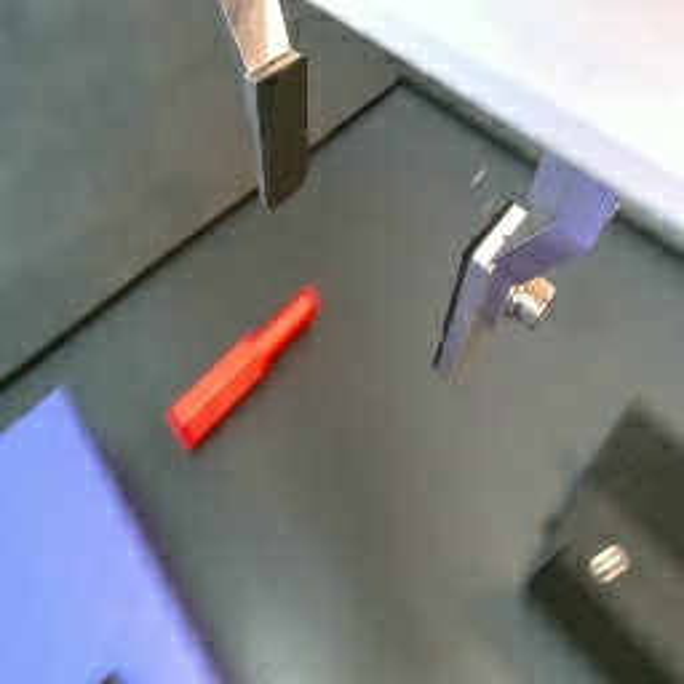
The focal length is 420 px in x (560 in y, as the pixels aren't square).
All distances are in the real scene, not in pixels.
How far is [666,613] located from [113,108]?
0.379m

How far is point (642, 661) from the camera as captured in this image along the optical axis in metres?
0.159

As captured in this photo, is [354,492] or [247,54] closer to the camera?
[247,54]

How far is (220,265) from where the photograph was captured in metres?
0.305

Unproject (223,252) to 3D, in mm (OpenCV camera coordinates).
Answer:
(-82, -52, 311)

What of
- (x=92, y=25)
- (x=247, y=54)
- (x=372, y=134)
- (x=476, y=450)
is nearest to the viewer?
(x=247, y=54)

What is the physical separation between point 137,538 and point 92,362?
140mm

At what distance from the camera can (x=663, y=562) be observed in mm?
201

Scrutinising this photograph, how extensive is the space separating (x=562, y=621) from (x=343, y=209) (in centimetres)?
24.5

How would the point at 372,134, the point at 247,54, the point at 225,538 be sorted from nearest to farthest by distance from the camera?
the point at 247,54, the point at 225,538, the point at 372,134

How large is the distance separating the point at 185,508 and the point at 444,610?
137 millimetres

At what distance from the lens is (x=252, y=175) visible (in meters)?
0.332

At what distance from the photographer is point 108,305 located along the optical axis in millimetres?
288

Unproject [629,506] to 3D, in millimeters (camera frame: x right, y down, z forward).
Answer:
(150, 61, 210)

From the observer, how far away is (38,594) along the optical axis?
15.3 cm

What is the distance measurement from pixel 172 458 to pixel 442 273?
199mm

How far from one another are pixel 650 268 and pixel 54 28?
42.1cm

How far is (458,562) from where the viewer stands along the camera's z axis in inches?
8.22

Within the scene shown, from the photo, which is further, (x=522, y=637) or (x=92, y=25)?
(x=92, y=25)

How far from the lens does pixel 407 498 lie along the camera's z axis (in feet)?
0.736

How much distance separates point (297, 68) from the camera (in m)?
0.155

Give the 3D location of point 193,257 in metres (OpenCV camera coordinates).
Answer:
(-0.104, -0.048, 0.309)
